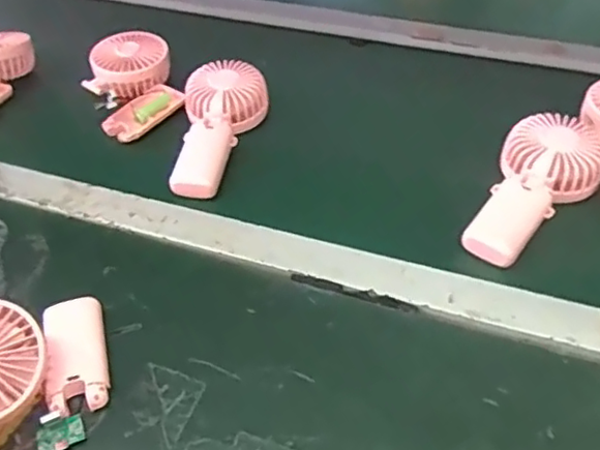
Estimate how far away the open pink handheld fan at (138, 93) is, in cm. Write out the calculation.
Edge pixels: (106, 37), (150, 131)
True size ≈ 11.8 cm
Size in pixels = √((150 - 106)² + (131 - 37)²) = 104 px
Focal length ≈ 640 px
Distance = focal length · true size / size in pixels = 640 · 11.8 / 104 = 72.6 cm
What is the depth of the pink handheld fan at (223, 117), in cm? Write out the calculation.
Edge pixels: (233, 59), (209, 199)
True size ≈ 14.5 cm
Size in pixels = √((233 - 209)² + (199 - 59)²) = 142 px
Distance = focal length · true size / size in pixels = 640 · 14.5 / 142 = 65.4 cm
